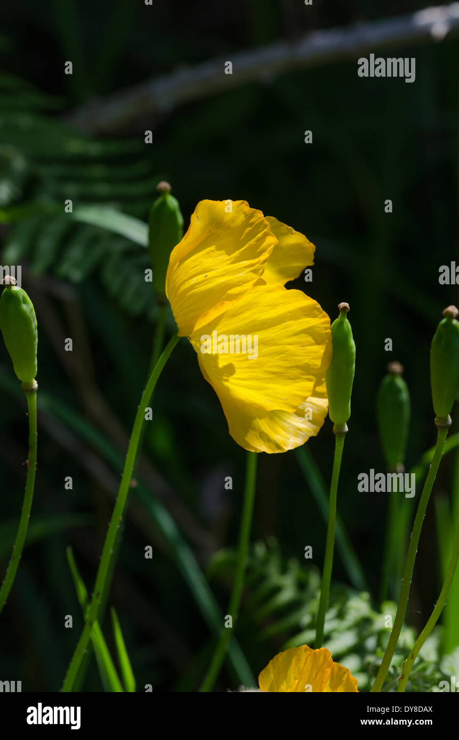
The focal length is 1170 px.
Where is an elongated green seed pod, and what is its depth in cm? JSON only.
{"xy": [341, 370], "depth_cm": 27.6}
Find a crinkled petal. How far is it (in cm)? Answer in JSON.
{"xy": [276, 350], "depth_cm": 28.5}
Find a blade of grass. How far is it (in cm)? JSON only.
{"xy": [96, 633], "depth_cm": 30.5}
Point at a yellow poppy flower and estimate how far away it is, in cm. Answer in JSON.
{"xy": [253, 322], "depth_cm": 28.5}
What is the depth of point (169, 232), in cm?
30.2
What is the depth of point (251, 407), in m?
0.285
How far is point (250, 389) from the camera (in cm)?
28.5
